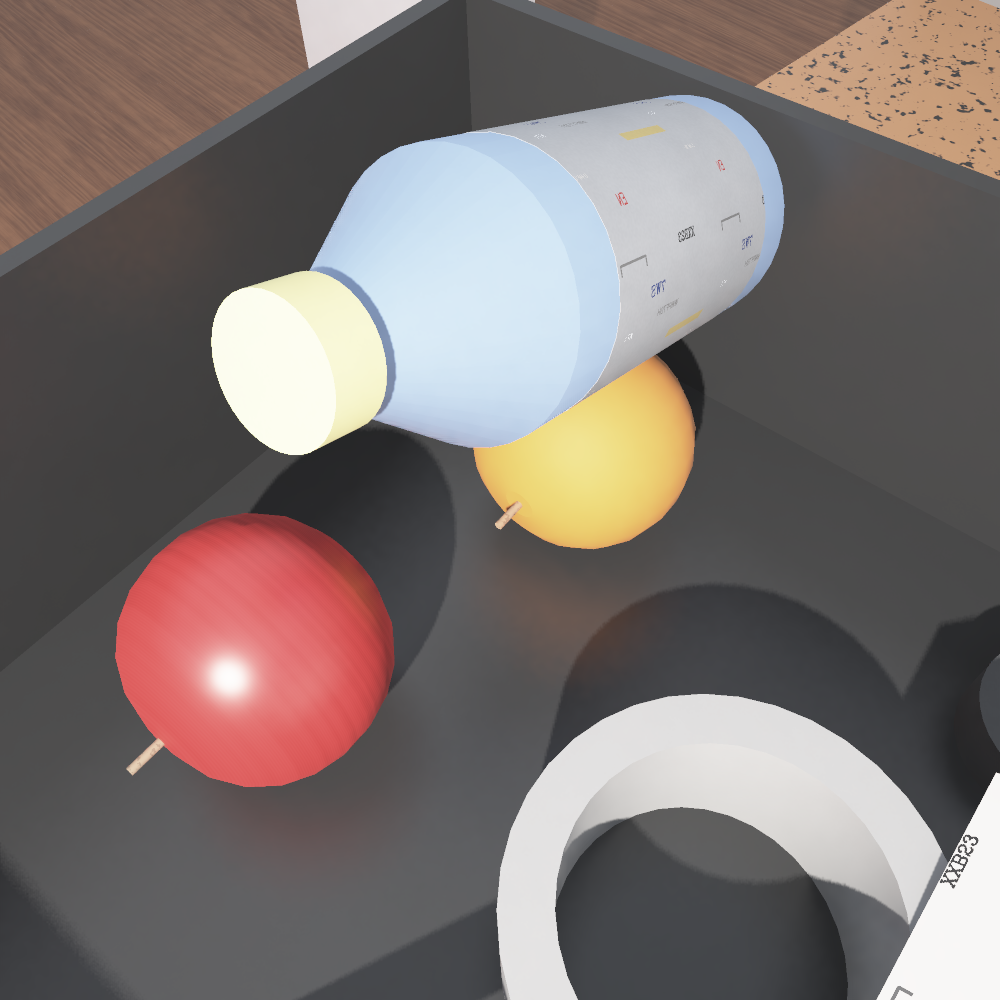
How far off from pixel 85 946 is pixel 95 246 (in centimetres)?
18.2

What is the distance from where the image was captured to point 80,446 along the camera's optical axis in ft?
0.895

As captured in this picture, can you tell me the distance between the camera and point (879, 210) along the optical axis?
26.1 centimetres

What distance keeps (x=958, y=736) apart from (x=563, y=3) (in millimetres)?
2434

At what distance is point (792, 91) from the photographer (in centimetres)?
47.9

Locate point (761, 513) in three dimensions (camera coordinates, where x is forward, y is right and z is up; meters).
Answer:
(0.324, 0.090, -0.005)

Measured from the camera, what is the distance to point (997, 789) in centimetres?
21.2

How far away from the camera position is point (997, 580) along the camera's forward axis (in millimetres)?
307

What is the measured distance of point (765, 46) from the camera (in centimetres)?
220.3

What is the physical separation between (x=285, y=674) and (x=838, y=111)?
1.324 ft

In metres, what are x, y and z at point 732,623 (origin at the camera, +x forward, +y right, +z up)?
(0.299, 0.074, -0.039)

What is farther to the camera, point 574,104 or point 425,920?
point 574,104

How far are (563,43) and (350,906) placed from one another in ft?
0.853

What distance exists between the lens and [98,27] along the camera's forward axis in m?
2.304

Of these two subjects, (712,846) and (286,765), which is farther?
(712,846)

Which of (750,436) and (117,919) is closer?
(117,919)

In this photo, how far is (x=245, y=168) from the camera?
0.269m
